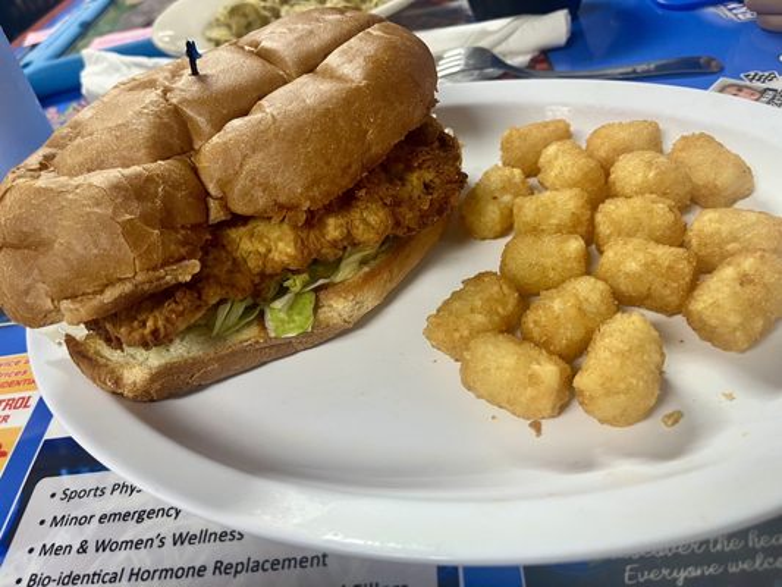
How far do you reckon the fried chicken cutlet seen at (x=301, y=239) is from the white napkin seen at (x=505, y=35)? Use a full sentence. The Euclidean distance from the fried chicken cutlet seen at (x=301, y=239) to the white napkin seen at (x=505, y=35) measures 22.6 centimetres.
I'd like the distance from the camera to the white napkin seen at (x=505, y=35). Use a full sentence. The estimated depth of the white napkin seen at (x=505, y=35) from the camera is 54.1 centimetres.
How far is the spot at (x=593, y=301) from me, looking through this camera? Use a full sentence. From the viewpoint of this photo, the spot at (x=593, y=301) is 36.7 centimetres away.
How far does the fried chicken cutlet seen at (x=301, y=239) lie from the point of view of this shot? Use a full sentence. The estimated depth of the fried chicken cutlet seen at (x=301, y=239) from the camera is 37.6 centimetres.
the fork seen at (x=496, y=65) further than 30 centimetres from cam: yep
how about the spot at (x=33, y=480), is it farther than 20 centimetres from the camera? yep
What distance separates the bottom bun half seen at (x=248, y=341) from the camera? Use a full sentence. The bottom bun half seen at (x=248, y=341) lies at roughly 38.3 centimetres from the camera.
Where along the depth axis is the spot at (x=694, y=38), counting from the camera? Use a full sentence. The camera sees the spot at (x=694, y=38) at a depth of 54.3 centimetres.
